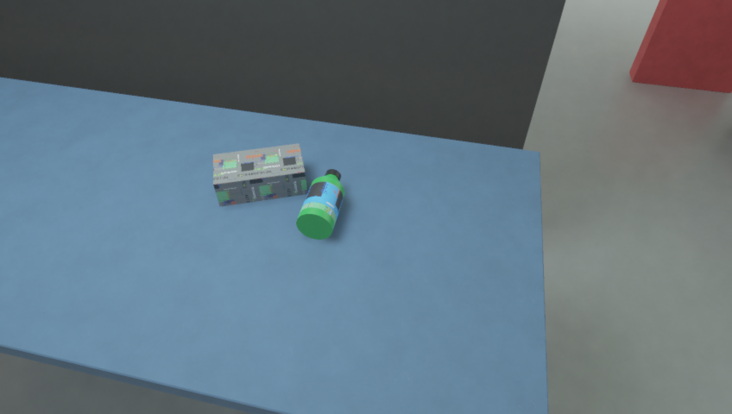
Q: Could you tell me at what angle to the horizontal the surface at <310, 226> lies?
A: ~90 deg
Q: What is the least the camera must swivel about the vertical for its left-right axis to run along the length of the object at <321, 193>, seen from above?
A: ~79 deg
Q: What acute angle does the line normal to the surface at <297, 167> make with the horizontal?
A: ~89 deg
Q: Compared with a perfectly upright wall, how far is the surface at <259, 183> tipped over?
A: ~1 deg
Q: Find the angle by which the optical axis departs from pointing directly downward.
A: ~45 deg
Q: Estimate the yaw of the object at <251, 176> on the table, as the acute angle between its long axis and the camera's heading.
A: ~78 deg
